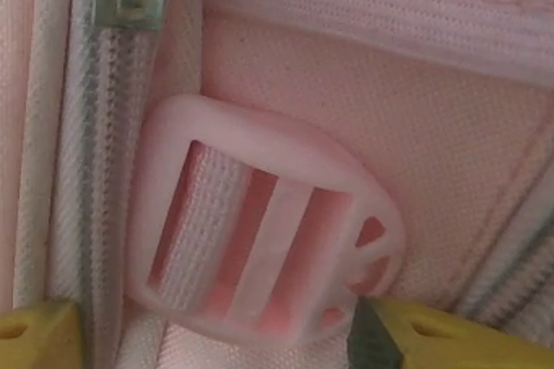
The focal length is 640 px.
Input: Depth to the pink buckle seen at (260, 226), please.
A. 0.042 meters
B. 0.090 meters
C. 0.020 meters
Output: B
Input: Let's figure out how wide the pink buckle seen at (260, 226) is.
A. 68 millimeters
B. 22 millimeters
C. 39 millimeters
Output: C
